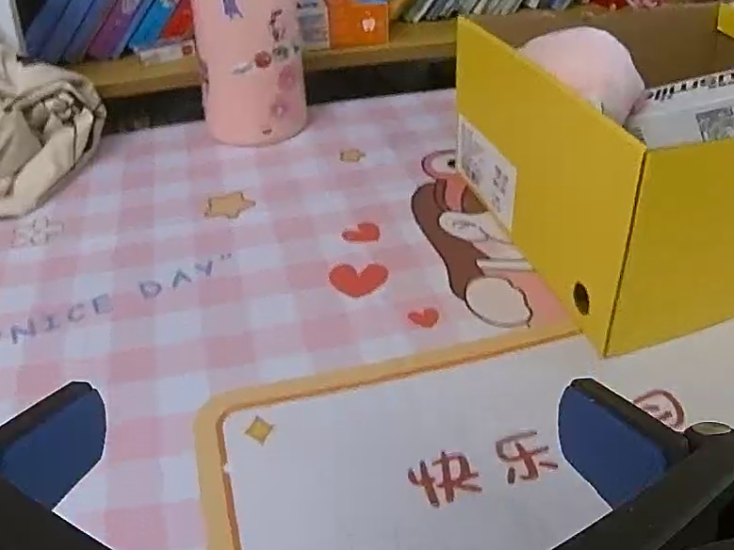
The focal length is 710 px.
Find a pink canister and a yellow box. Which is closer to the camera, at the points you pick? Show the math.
Pink canister: at (250, 39), depth: about 51.7 cm
Yellow box: at (691, 170), depth: about 28.1 cm
Depths: 28.1 < 51.7
Closer: yellow box
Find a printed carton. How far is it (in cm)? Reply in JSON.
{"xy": [700, 114], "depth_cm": 39.3}
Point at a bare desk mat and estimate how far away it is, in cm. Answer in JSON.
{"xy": [163, 265], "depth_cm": 42.9}
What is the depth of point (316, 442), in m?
0.305
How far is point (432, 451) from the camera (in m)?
0.296
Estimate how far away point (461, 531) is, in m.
0.258
